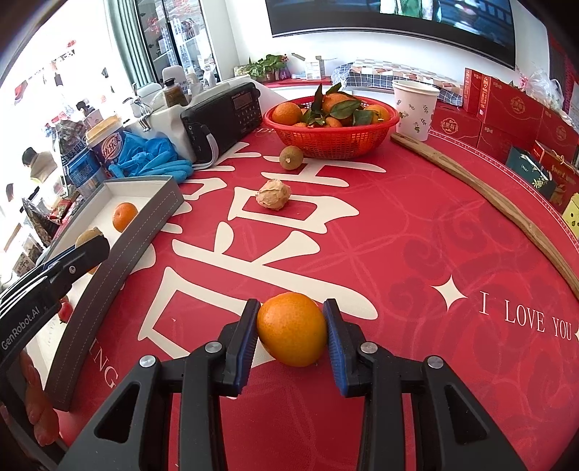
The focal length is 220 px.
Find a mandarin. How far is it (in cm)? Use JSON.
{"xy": [292, 329], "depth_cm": 9.3}
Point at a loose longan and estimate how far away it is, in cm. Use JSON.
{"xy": [290, 157], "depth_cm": 22.2}
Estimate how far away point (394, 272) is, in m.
0.141
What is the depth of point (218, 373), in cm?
6.6
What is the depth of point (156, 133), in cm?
26.2
